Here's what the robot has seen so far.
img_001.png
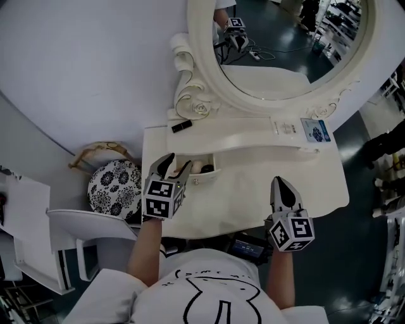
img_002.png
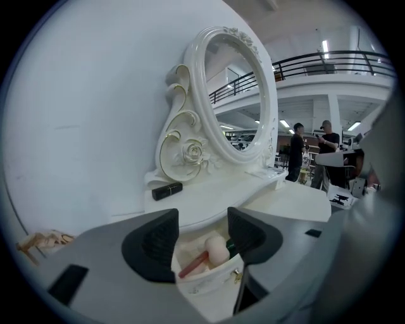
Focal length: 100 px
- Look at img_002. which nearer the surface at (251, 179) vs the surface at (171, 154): the surface at (171, 154)
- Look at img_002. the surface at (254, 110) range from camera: 329.9 cm
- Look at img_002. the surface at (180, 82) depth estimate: 19.7 cm
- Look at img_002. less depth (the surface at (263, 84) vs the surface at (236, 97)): the surface at (263, 84)
